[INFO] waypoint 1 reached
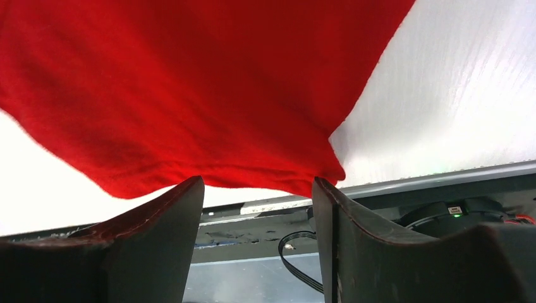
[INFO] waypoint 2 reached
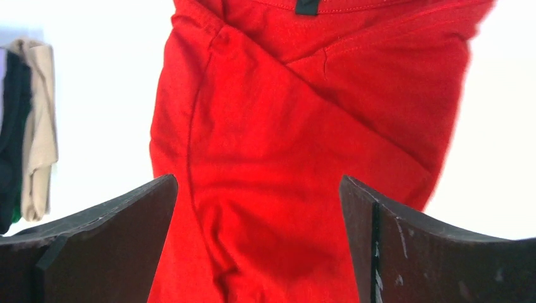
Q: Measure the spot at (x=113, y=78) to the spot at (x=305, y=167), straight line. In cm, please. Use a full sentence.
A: Taking depth into account, the spot at (x=113, y=78) and the spot at (x=305, y=167) are 23.3 cm apart.
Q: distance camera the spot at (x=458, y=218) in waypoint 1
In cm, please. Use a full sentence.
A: The distance between the lens and the spot at (x=458, y=218) in waypoint 1 is 17.3 cm.
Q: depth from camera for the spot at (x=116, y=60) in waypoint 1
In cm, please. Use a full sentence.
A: The spot at (x=116, y=60) in waypoint 1 sits 10.8 cm from the camera.
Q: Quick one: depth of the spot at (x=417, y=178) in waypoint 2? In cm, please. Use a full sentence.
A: The distance between the lens and the spot at (x=417, y=178) in waypoint 2 is 16.7 cm.
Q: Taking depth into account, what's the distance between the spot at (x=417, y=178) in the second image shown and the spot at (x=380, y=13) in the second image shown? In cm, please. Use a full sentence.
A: As the crow flies, the spot at (x=417, y=178) in the second image shown to the spot at (x=380, y=13) in the second image shown is 10.7 cm.
